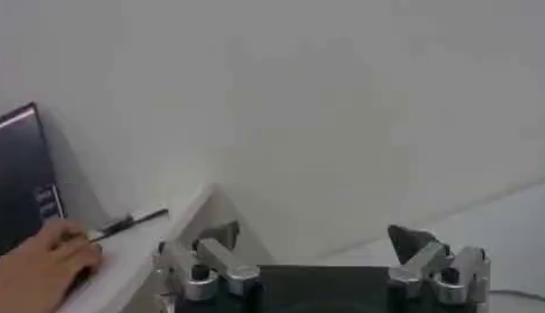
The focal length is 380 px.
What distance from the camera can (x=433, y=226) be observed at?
62.6 centimetres

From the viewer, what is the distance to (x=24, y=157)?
2.227 ft

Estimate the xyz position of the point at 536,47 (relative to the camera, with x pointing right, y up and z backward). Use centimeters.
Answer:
(39.6, 16.3, -53.4)

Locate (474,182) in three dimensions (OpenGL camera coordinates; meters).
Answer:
(0.335, -0.043, -0.611)

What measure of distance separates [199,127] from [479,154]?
466 mm

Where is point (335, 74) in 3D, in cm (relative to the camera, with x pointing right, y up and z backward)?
(10.2, 13.1, -59.5)

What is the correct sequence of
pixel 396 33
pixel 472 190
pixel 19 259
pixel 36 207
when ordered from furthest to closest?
1. pixel 36 207
2. pixel 472 190
3. pixel 396 33
4. pixel 19 259

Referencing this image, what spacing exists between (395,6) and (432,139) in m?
0.219

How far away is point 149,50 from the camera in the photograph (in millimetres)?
628

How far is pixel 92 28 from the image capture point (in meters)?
0.632

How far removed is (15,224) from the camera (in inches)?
26.88

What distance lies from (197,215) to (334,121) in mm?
302

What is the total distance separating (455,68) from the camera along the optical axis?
563 millimetres

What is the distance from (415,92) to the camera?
0.584 m

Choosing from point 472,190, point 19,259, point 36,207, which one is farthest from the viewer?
point 36,207

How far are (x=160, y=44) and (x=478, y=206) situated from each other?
588mm

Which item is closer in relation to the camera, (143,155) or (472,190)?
(472,190)

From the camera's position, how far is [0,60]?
0.672 metres

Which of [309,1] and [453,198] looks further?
[453,198]

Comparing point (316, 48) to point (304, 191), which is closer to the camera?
point (316, 48)

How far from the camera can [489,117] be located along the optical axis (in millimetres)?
577

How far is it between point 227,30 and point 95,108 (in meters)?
0.273

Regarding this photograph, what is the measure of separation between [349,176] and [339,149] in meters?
0.052
